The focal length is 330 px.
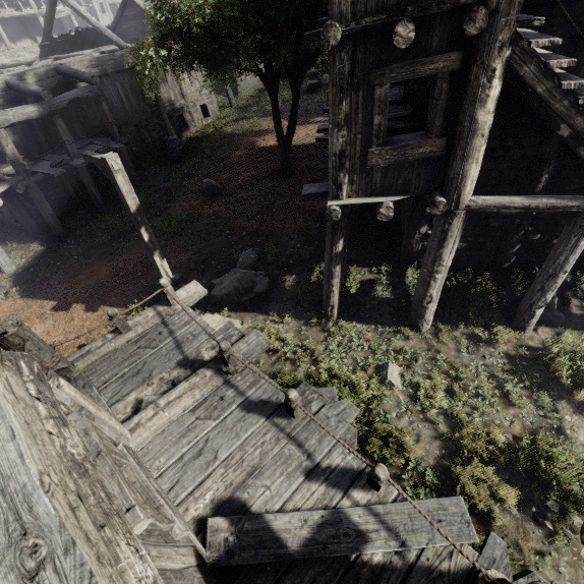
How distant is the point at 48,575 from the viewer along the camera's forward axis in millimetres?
1673

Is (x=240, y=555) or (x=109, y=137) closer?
(x=240, y=555)

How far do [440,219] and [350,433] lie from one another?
4.47 metres

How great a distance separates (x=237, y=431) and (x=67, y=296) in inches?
390

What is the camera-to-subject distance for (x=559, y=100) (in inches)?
202

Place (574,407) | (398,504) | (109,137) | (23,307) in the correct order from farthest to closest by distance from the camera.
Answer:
(109,137) → (23,307) → (574,407) → (398,504)

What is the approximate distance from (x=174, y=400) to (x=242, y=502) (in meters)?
2.00

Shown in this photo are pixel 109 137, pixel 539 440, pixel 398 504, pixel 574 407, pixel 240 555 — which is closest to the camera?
pixel 240 555

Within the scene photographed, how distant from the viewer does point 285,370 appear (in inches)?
320

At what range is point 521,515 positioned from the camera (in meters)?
5.61

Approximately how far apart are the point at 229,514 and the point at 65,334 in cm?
886

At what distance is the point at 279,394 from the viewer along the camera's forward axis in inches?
221

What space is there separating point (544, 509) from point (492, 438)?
122 cm

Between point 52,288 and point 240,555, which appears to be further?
point 52,288

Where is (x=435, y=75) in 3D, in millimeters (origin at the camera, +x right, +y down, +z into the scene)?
(2318, -3497, 5337)

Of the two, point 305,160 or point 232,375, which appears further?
point 305,160

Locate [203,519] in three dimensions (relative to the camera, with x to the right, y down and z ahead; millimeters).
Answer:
(-1189, 3052, 4338)

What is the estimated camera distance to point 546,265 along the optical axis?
698cm

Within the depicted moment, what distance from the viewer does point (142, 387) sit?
5.97m

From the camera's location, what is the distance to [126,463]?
12.8 ft

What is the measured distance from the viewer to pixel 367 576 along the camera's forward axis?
12.8 ft

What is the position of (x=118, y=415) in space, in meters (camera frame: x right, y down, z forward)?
(-3.03, 2.15, 5.58)

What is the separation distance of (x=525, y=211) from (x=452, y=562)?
5.79 m
